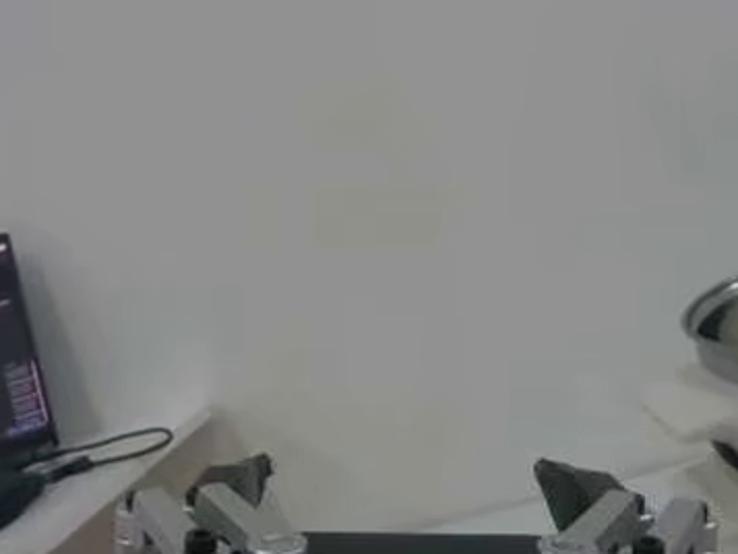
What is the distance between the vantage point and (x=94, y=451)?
27.62 inches

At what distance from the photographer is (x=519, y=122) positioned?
707 mm

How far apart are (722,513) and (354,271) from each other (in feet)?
1.54

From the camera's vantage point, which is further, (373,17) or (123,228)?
(123,228)

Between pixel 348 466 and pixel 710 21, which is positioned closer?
pixel 710 21

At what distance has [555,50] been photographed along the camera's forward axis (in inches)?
27.37

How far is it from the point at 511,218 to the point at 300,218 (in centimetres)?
23.0

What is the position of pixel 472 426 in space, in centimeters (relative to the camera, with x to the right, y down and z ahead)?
(11.4, 16.4, 73.8)

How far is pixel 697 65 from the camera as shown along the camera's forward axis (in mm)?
667

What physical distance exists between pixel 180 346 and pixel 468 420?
34.3 cm

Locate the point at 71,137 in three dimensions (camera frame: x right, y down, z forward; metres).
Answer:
(-0.349, -0.163, 0.807)

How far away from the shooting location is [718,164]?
0.67 metres

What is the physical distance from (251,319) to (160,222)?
0.509ft

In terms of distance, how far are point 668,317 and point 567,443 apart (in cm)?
16.9

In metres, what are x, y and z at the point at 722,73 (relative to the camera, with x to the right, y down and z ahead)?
(0.345, -0.198, 0.662)

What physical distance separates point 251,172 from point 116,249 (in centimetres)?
18.9

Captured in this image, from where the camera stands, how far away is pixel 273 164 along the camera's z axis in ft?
2.50

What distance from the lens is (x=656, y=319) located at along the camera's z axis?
69.3 centimetres

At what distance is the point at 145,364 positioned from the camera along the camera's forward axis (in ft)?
2.65

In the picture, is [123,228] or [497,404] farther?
[123,228]

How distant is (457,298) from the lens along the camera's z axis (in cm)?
73.3
